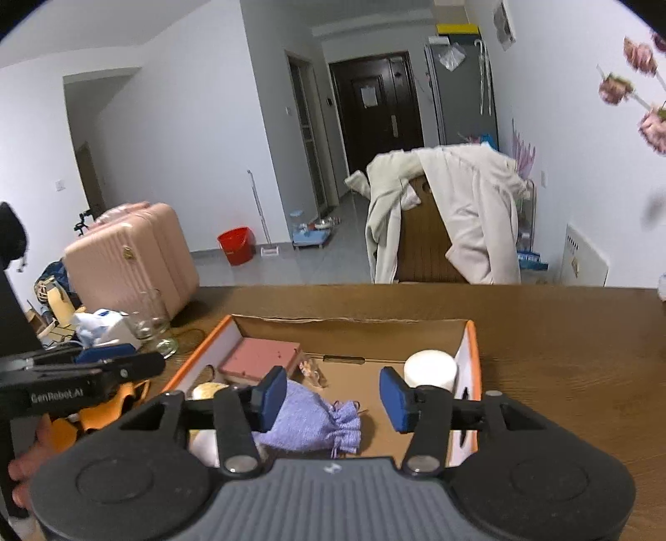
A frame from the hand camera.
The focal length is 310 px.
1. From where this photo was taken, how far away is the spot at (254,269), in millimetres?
2661
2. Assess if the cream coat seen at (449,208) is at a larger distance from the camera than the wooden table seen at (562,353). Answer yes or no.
Yes
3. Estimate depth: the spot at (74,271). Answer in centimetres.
50.9
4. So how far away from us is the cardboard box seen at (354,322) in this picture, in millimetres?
373
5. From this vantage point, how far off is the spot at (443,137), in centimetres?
234.5
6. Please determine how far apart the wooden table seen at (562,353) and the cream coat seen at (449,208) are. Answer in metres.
0.673
